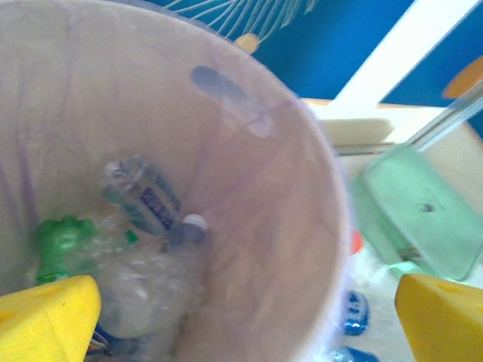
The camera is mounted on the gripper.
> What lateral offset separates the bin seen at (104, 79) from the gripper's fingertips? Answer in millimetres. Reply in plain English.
From here, 120 mm left.
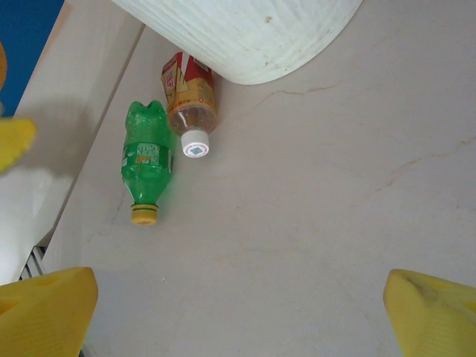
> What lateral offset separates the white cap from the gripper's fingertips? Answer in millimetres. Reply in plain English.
From here, 48 mm left.
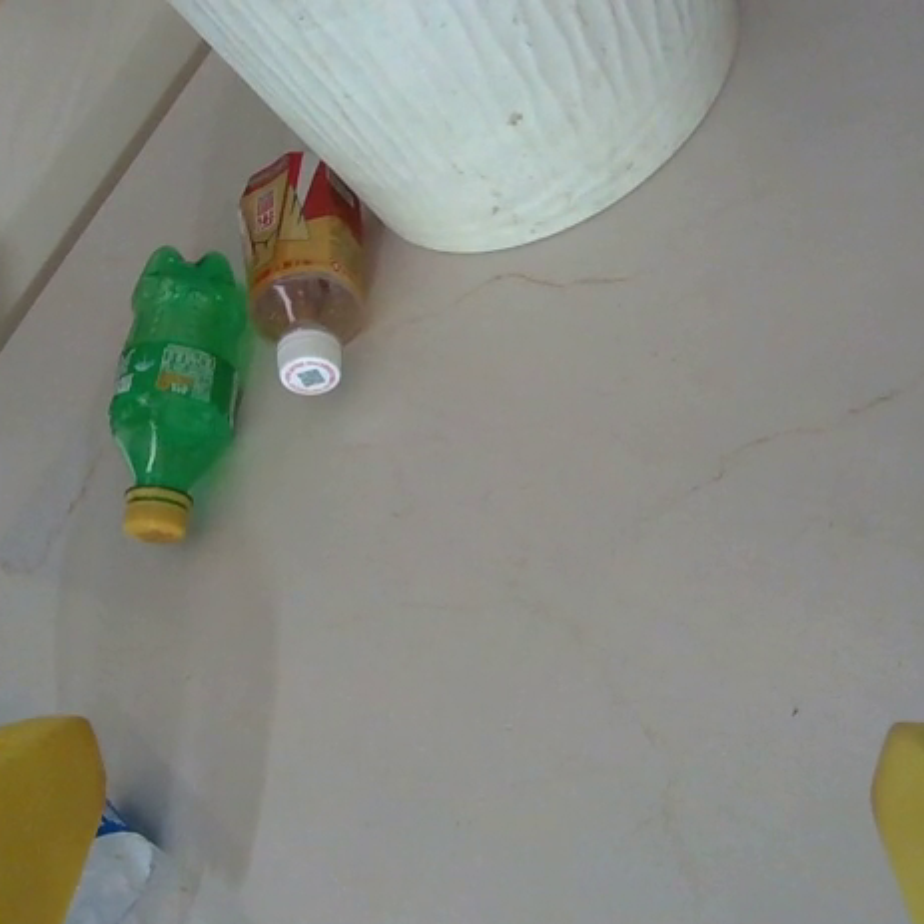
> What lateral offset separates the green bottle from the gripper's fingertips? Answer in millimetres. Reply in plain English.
From here, 153 mm left.
